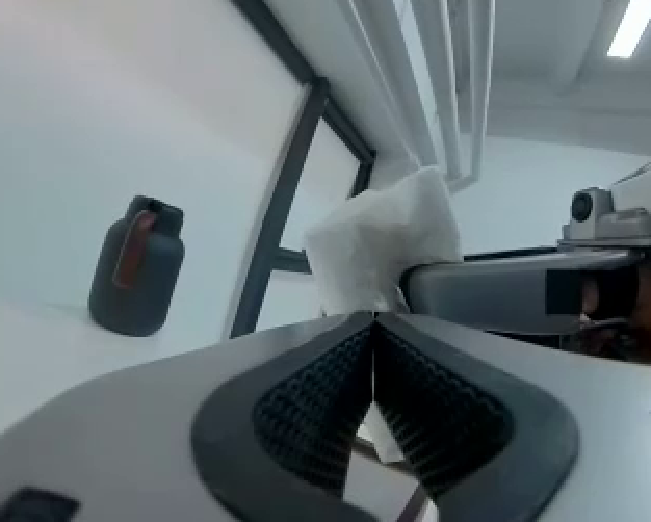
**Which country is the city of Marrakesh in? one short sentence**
Marrakesh is in Morocco.

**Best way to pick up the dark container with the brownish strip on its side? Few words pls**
Grip gently around its body

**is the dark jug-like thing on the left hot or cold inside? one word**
Unknown

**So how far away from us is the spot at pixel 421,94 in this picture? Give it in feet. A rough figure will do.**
5 feet.

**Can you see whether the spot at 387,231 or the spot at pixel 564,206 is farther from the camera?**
The spot at pixel 564,206.

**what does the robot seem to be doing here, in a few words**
Handling a soft white sheet

